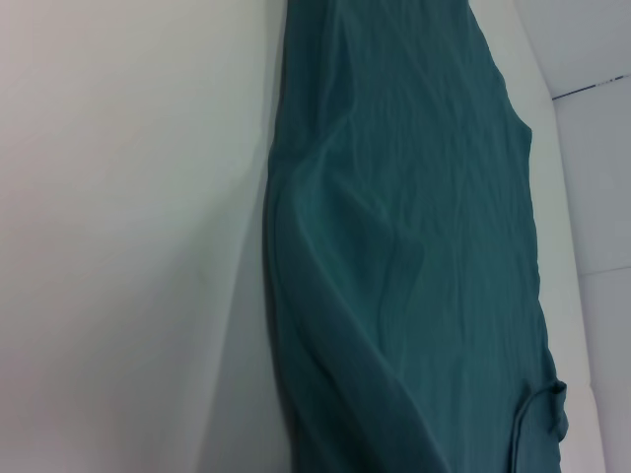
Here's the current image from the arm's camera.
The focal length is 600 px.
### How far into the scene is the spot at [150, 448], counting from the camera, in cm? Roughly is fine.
About 18 centimetres from the camera.

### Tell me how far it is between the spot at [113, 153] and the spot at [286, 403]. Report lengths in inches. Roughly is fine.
Estimated: 5 inches.

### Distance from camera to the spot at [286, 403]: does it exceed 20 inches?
Nope.

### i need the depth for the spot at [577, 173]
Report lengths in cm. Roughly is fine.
109 centimetres from the camera.

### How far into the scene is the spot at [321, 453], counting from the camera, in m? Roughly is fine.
That's 0.24 metres.

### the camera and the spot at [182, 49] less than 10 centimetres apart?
Nope.

